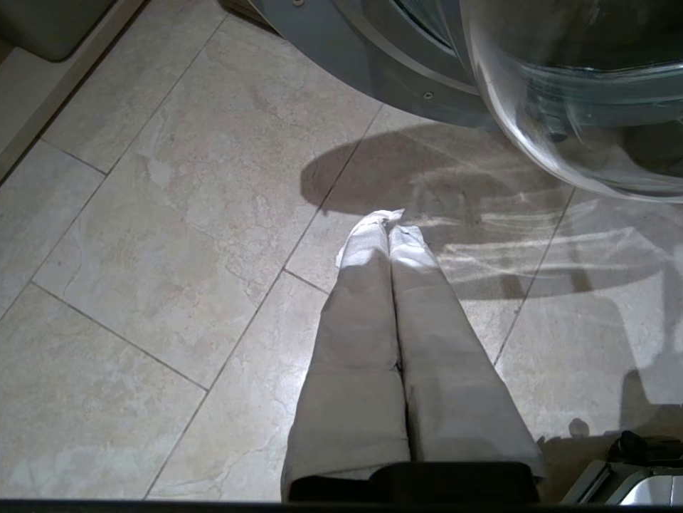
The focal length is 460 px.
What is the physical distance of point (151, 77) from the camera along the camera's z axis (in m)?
0.828

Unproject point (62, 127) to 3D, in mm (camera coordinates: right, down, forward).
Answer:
(-483, -223, 805)

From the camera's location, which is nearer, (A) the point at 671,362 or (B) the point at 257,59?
(A) the point at 671,362

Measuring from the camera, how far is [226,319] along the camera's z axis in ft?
2.256

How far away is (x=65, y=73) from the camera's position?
78.2cm

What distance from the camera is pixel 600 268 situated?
2.252 feet

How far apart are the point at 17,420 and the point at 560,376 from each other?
0.782 m

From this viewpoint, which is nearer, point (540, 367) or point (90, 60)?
point (540, 367)

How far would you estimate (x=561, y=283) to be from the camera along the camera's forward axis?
682 millimetres

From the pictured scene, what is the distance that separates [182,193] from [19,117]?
11.79 inches

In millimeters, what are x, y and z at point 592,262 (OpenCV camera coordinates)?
(378, 10, 689)

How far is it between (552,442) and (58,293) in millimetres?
756

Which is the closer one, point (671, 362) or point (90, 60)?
point (671, 362)

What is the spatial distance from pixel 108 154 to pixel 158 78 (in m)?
0.165

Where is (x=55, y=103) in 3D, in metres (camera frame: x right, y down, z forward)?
(-0.485, -0.259, 0.789)

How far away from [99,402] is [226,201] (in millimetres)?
350

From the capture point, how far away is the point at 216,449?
0.634 metres

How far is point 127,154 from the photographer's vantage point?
0.783 meters

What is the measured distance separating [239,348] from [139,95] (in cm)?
48.7

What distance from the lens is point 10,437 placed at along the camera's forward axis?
26.04 inches

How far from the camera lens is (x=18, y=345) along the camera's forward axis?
698 millimetres
